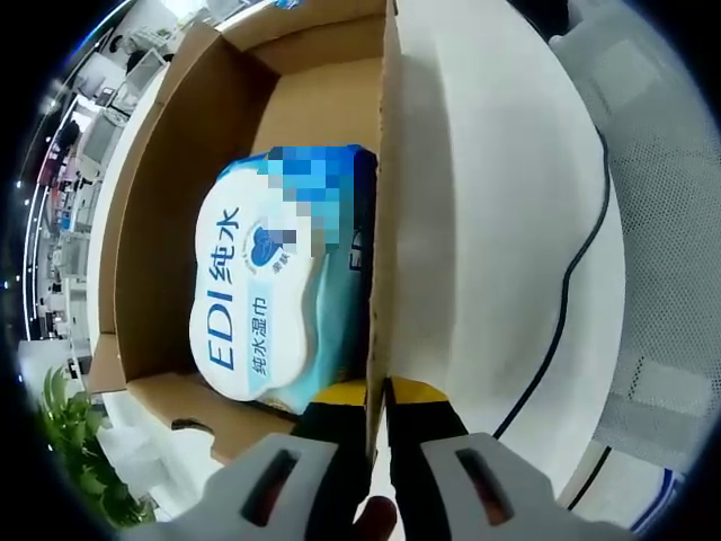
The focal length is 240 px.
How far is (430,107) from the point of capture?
0.14m

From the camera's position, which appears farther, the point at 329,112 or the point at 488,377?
the point at 329,112

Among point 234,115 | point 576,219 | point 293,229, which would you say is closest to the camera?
point 293,229

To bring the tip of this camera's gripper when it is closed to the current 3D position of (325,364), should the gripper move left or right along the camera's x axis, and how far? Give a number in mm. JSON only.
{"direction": "left", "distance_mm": 18}

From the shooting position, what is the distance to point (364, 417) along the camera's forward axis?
71 millimetres

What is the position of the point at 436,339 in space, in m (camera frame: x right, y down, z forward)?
(0.036, 0.038, 0.133)

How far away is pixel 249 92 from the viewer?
0.15 meters

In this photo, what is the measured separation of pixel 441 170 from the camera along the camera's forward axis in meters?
0.14

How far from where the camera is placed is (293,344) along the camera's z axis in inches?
3.28

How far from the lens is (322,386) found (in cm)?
8.8

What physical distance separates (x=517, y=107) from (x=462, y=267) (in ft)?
0.47

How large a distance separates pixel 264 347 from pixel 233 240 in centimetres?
4.7

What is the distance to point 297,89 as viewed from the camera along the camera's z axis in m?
0.16

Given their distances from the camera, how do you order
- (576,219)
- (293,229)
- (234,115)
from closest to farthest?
1. (293,229)
2. (576,219)
3. (234,115)

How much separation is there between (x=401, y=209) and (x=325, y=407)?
0.12 meters

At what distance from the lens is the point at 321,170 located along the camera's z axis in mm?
93

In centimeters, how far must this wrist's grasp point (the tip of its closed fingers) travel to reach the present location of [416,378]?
3.2

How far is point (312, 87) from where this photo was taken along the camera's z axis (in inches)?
6.20

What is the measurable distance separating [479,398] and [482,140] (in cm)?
17.1

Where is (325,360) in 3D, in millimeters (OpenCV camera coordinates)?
(-20, 34, 90)

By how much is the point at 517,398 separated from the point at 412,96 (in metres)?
0.23

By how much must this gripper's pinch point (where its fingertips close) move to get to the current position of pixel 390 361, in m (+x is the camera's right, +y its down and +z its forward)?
(0.012, 0.002, 0.013)

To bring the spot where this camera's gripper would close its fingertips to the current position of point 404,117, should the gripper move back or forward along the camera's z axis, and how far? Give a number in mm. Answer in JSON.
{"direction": "forward", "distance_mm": 20}

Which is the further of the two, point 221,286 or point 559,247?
point 559,247

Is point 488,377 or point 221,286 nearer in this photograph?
point 221,286

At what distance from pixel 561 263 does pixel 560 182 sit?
0.06 metres

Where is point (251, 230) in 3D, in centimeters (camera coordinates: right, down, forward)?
(-5.1, -1.8, 8.8)
